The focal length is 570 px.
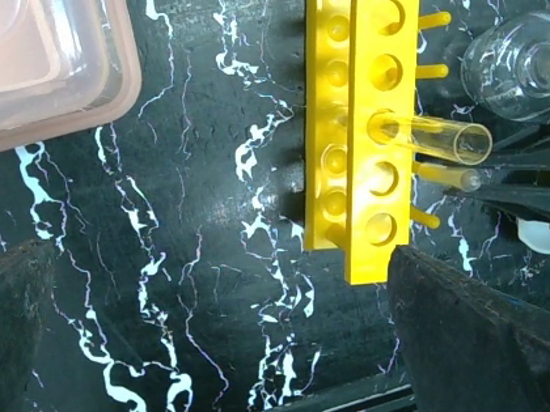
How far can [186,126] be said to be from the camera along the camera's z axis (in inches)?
15.90

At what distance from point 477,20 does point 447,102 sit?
0.066 metres

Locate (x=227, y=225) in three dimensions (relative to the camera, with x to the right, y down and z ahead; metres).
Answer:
(-0.037, 0.014, 0.428)

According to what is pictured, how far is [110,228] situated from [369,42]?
0.723 ft

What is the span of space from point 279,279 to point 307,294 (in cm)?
2.7

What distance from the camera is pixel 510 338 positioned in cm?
9.1

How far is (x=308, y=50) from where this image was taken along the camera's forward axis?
380 mm

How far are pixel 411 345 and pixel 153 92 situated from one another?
304 mm

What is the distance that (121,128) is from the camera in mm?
393

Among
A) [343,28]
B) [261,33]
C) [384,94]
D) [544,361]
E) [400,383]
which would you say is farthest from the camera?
[400,383]

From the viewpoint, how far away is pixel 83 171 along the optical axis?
1.287 ft

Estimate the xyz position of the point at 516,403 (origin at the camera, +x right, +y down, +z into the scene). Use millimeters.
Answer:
(36, 30, 89)

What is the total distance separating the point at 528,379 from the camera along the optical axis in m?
0.086

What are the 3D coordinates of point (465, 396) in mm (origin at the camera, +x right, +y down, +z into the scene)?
(34, 35, 107)

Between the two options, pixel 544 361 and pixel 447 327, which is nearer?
pixel 544 361

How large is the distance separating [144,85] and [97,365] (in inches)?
8.43

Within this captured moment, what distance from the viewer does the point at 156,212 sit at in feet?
1.351

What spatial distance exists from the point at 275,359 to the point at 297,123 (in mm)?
189

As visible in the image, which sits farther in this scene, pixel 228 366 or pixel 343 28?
pixel 228 366

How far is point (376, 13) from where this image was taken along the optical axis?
12.95 inches

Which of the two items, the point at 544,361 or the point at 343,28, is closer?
the point at 544,361

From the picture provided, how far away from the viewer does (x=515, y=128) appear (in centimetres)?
47.0

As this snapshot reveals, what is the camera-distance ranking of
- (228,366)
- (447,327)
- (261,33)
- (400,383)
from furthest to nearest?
1. (400,383)
2. (228,366)
3. (261,33)
4. (447,327)
